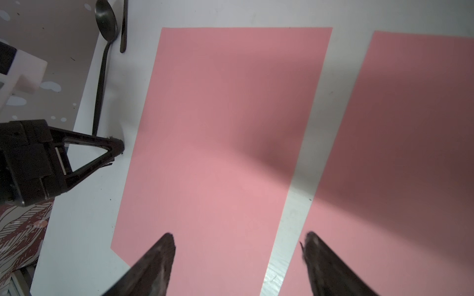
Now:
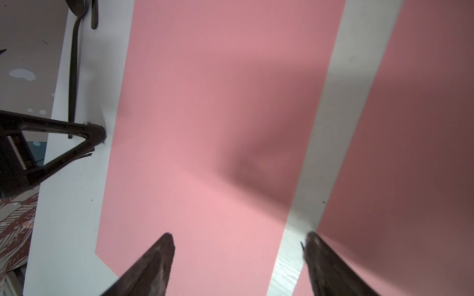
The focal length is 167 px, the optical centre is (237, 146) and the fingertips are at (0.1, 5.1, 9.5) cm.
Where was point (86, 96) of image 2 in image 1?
[110, 112]
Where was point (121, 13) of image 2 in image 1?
[148, 42]
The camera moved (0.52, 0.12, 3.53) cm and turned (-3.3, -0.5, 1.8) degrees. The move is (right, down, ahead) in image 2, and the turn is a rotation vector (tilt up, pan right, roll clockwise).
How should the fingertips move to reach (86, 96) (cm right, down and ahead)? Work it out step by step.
Match in image 1: (110, 112)
Lens distortion: small
With the camera's turn undone = (110, 112) rotated by (3.3, 0.5, -1.8) degrees = (110, 106)
Parallax in x = 110 - 86 = 24 px
Pixels from centre = 110 - 237 = -127 px
Depth = (focal length * move right - pixels from centre * move ahead) / parallax = (167 * 0.52 - (-127) * 3.53) / 24 = (86.84 - (-448.31)) / 24 = 535.15 / 24 = 22.3 cm
Right of the camera ~ -20.3 cm
Down from the camera ~ -6.2 cm
Offset = (right, down, depth) - fingertips = (-20.3, -6.2, 22.3) - (0.1, 5.1, 9.5) = (-20.4, -11.3, 12.8) cm
If I closed now, would that point be between the fingertips? no
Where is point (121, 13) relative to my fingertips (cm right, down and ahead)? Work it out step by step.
Match in image 1: (148, 42)
Lens distortion: small
With the camera's turn undone = (148, 42) rotated by (3.3, 0.5, -1.8) degrees = (143, 32)
Parallax in x = 143 - 121 = 22 px
Pixels from centre = 143 - 237 = -94 px
Depth = (focal length * move right - pixels from centre * move ahead) / parallax = (167 * 0.52 - (-94) * 3.53) / 22 = (86.84 - (-331.82)) / 22 = 418.66 / 22 = 19.0 cm
Right of the camera ~ -13.3 cm
Down from the camera ~ -14.1 cm
Offset = (right, down, depth) - fingertips = (-13.3, -14.1, 19.0) - (0.1, 5.1, 9.5) = (-13.4, -19.2, 9.5) cm
If I closed now, would that point be between the fingertips? no
